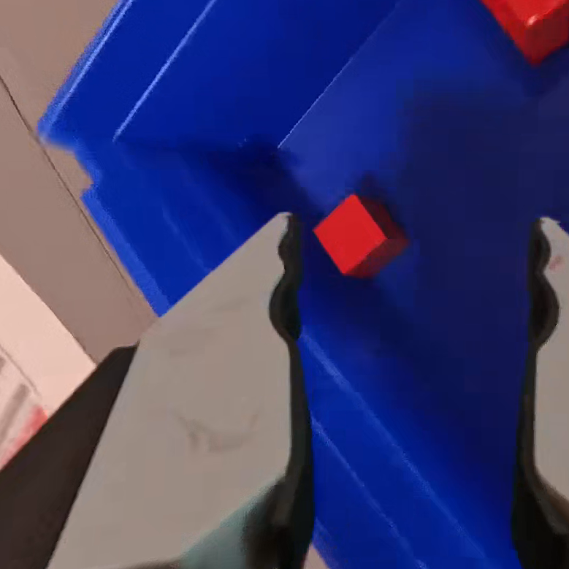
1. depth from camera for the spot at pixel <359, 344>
Looks like 244 mm.
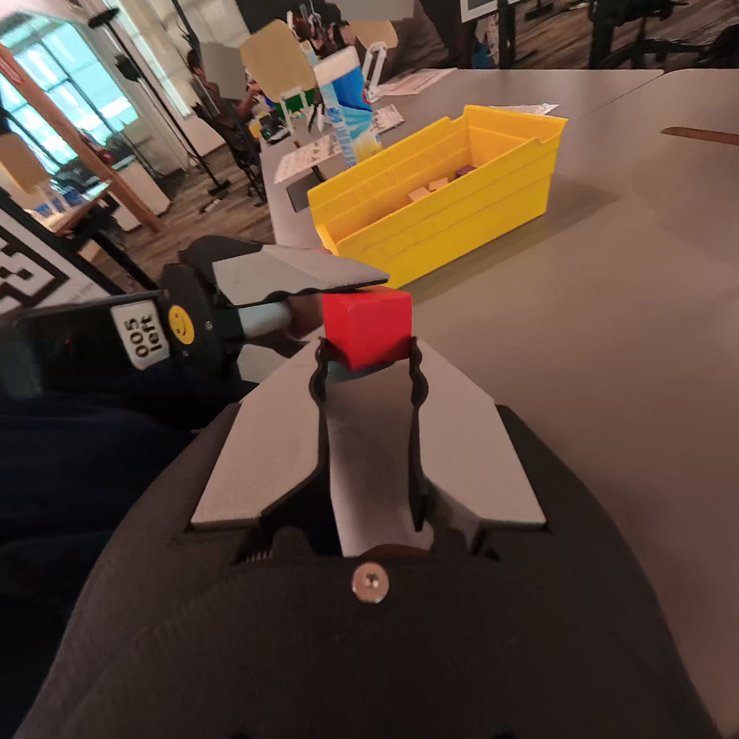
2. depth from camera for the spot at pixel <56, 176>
Looks like 4025 mm.
